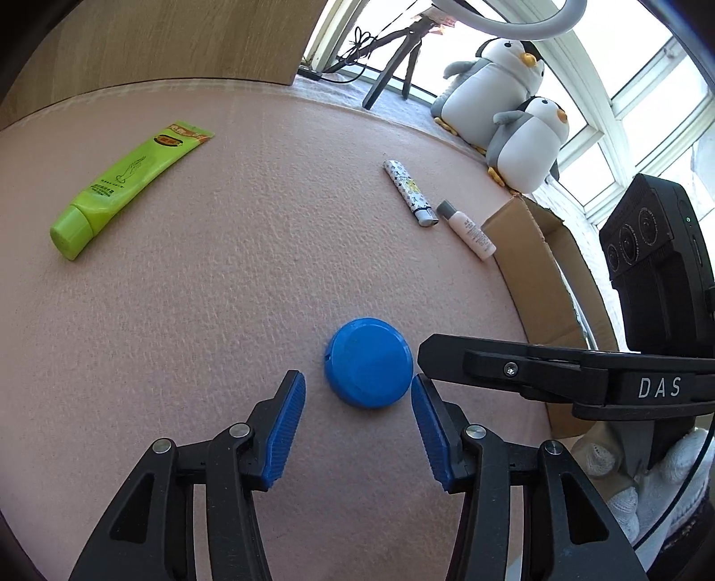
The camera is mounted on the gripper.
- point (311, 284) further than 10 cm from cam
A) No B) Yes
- B) Yes
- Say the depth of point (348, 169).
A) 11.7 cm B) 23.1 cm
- B) 23.1 cm
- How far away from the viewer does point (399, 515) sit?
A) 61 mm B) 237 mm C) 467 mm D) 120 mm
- D) 120 mm
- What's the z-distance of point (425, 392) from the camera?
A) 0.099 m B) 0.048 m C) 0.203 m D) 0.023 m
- A) 0.099 m
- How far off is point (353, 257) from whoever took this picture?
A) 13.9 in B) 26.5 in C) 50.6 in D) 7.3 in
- D) 7.3 in
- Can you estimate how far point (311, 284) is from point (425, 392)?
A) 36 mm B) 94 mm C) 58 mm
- B) 94 mm
